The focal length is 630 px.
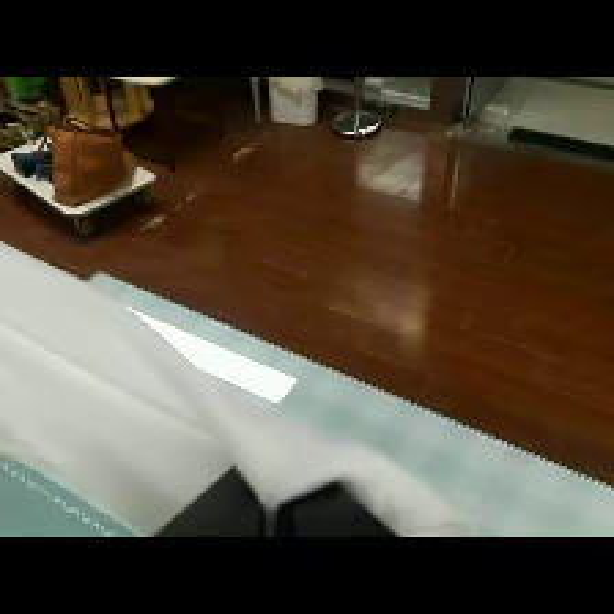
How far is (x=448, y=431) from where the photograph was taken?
843 mm

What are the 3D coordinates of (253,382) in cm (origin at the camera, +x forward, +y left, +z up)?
(92.5, 1.9, -6.1)

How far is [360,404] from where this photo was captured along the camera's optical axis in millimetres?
883

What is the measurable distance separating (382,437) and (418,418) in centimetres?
6.0

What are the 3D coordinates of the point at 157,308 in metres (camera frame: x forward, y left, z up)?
(1.049, 0.182, 0.055)

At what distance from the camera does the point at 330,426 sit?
0.861m

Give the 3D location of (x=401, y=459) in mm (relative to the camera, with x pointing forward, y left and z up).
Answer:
(820, -176, -154)

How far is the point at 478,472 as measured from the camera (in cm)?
79.6

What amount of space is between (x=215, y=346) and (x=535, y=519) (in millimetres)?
505

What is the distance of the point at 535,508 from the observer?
75.9 centimetres

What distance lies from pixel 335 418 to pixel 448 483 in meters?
0.171

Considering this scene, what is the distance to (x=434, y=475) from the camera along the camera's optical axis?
79.8 centimetres

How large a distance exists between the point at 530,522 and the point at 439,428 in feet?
0.522

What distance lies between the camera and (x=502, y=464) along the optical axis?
0.803m

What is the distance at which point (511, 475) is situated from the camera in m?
0.792

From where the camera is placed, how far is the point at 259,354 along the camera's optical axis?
3.153 feet

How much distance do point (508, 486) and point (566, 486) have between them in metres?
0.070
